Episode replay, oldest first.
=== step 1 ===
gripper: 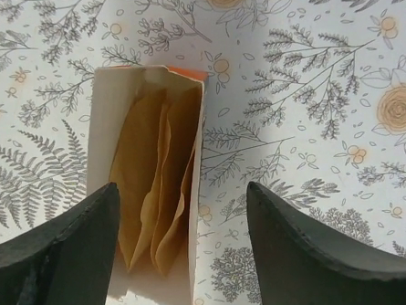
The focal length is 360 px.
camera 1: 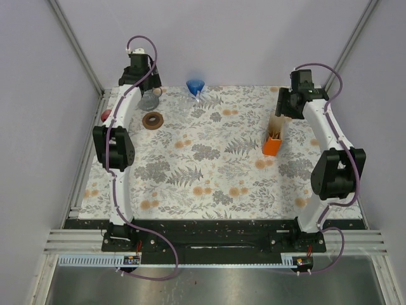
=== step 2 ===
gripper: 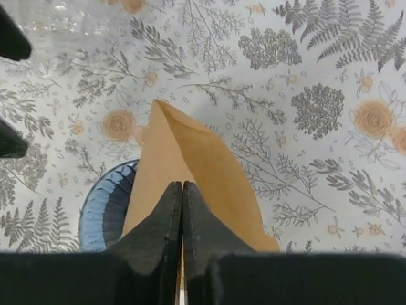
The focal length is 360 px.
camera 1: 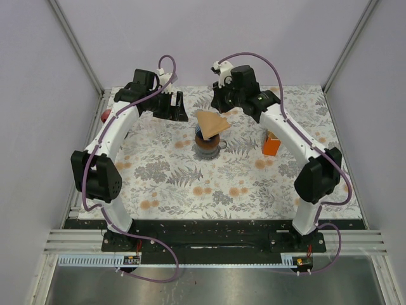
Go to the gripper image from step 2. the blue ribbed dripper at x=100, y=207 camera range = 25 centimetres
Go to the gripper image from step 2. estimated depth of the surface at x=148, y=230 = 9 centimetres
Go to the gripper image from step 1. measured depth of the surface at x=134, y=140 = 25 centimetres
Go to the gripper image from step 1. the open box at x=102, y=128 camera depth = 20 centimetres
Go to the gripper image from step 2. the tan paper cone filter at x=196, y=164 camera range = 20 centimetres
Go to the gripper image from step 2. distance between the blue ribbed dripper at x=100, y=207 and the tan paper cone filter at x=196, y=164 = 9 centimetres
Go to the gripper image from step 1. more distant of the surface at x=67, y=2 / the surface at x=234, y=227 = The surface at x=234, y=227
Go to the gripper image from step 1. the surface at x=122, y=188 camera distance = 23 centimetres
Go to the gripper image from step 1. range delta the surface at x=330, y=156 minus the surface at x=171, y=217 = 9 centimetres
